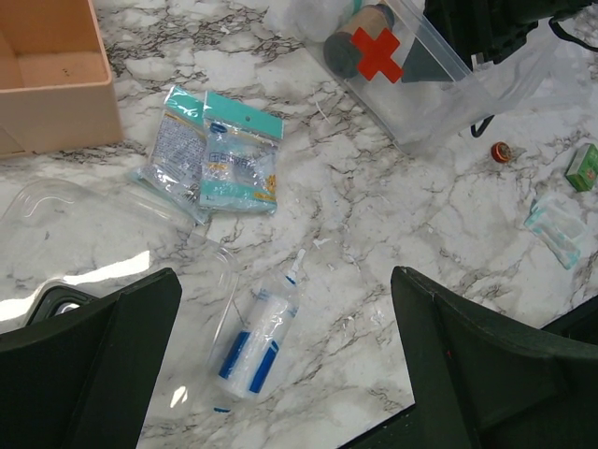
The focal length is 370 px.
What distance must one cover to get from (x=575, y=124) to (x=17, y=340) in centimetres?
65.2

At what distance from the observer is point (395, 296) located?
0.146 meters

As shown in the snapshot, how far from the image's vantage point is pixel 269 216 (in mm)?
332

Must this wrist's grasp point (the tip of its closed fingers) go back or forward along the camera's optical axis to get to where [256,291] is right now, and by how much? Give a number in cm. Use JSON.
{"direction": "forward", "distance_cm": 16.6}

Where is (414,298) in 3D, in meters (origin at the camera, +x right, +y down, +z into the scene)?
(0.037, 0.023, 0.122)

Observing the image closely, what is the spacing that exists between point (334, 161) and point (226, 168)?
11.6 centimetres

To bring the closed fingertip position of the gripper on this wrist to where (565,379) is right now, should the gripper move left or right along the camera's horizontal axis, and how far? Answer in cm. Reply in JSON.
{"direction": "right", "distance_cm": 4.6}

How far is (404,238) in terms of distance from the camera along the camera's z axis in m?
0.379

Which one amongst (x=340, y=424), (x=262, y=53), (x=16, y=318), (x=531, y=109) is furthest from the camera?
(x=531, y=109)

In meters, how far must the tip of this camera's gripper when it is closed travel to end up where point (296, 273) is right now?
0.183

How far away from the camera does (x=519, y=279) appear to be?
42.6 cm

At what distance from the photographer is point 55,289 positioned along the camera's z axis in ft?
0.801

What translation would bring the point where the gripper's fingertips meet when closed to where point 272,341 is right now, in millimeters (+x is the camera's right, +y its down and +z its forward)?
(-16, 68, 134)

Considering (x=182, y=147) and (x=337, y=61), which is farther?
(x=337, y=61)

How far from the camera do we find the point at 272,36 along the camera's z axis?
0.367m

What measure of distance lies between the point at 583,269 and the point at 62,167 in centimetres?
58.8

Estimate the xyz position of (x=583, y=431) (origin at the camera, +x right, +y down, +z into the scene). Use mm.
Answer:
(42, 30, 55)

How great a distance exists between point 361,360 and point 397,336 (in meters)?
0.046

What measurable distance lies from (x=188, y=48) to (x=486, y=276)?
388mm

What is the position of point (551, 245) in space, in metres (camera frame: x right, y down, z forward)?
(0.309, 0.020, 0.450)

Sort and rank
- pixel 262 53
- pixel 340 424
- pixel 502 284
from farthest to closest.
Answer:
pixel 502 284
pixel 262 53
pixel 340 424

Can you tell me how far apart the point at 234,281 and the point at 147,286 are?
0.194 m

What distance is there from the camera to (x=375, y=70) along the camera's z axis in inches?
13.33

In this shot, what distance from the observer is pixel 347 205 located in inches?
14.25

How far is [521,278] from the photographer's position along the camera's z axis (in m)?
0.427

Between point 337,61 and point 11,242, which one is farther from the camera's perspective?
point 337,61

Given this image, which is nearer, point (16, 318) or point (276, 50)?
point (16, 318)
